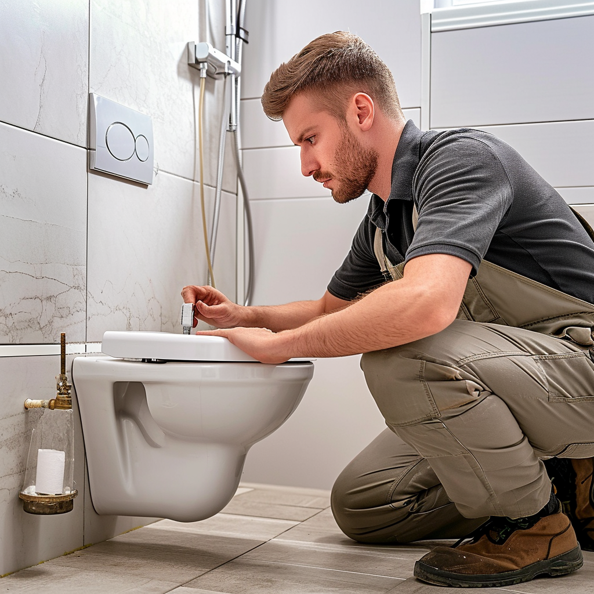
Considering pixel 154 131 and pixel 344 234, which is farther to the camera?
pixel 344 234

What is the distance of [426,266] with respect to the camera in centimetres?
98

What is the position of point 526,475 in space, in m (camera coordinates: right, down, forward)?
(0.35, 0.28, 1.05)

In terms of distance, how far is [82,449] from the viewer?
1.33 meters

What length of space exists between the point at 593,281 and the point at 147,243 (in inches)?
36.9

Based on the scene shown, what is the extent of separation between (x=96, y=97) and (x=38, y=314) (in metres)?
0.46

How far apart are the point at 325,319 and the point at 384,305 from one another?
0.36 ft

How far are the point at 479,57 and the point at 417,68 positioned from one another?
6.5 inches

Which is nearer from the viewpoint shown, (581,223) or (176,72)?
(581,223)

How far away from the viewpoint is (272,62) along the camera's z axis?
2.00m

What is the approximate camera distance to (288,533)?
1.47 metres

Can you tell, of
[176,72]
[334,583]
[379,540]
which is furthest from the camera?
[176,72]

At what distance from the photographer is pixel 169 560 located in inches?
49.4

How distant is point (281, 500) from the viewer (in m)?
1.78

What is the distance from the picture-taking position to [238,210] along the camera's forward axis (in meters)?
2.02

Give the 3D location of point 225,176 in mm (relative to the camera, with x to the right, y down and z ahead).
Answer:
(-205, -349, 1954)

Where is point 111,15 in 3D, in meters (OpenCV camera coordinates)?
(-0.39, -0.60, 1.44)

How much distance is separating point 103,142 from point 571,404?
101 cm

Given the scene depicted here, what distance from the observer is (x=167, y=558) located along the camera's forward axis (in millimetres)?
1265

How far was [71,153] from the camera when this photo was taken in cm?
131

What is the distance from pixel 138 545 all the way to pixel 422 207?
2.85ft

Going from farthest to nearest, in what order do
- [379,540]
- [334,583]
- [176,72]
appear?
[176,72] → [379,540] → [334,583]

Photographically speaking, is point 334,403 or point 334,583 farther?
point 334,403
